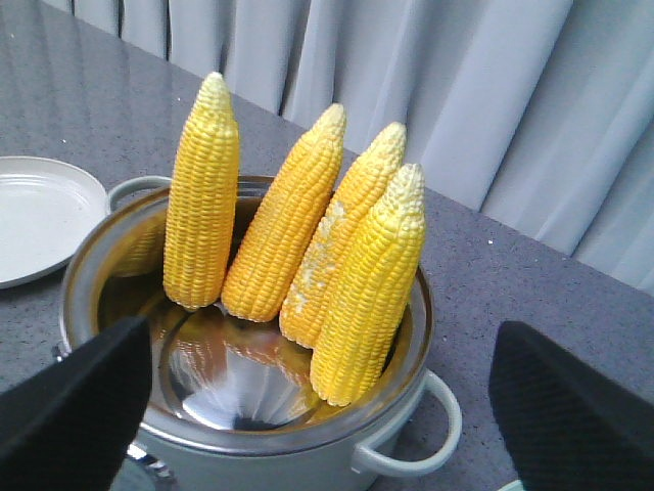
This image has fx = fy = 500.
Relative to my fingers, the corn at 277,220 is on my left.
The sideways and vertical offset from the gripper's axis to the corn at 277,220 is 35 mm to the left and 61 mm down.
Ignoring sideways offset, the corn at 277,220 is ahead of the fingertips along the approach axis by 261 mm.
